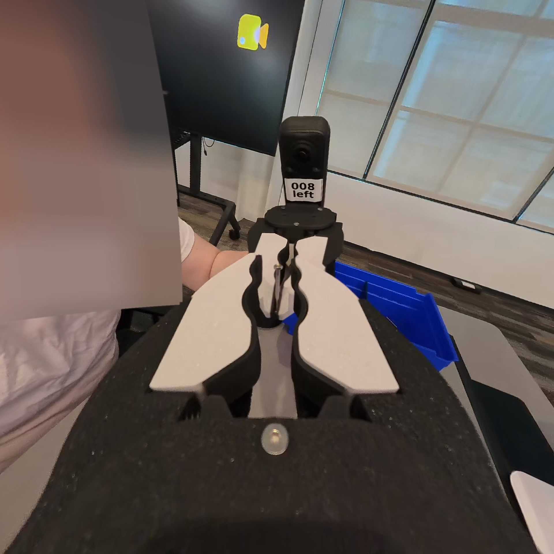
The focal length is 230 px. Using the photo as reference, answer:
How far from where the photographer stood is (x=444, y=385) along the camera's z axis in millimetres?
63

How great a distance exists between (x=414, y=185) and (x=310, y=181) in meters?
2.846

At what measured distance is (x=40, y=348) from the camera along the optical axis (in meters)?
0.292

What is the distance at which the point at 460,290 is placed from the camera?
8.460ft

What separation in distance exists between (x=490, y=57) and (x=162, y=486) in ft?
10.609

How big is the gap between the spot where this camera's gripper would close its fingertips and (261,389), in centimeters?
30.3

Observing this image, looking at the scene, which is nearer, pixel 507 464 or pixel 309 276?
pixel 309 276

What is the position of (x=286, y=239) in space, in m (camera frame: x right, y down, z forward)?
(0.009, -0.035, 0.213)

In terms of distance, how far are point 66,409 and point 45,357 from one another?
0.386 feet

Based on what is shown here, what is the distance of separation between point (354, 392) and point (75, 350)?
433 millimetres

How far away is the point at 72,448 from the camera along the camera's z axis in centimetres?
5.0

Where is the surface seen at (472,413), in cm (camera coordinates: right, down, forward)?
(35.0, 24.5, 41.6)

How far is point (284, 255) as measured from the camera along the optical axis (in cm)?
20.6

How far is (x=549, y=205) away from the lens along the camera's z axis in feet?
7.350

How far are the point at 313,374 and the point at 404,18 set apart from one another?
10.372ft

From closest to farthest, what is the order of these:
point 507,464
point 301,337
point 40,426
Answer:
point 301,337, point 40,426, point 507,464

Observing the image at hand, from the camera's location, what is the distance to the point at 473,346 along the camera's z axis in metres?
0.577

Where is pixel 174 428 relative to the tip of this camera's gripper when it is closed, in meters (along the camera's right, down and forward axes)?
(-0.022, 0.043, -0.093)

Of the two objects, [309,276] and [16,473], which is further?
[16,473]

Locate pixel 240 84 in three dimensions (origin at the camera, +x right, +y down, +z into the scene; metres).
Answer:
(-0.217, -1.152, 1.391)

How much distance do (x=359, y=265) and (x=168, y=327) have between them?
2.657 meters

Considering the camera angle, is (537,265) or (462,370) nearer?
(462,370)

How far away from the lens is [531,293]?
8.409 feet

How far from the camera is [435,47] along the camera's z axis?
6.632ft

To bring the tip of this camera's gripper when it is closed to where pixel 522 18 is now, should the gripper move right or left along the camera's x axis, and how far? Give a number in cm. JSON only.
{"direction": "right", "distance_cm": 191.3}

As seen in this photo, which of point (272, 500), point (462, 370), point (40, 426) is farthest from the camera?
point (462, 370)

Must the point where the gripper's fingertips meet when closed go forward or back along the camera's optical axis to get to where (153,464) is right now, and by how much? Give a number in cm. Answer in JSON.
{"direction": "back", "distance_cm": 9.8}
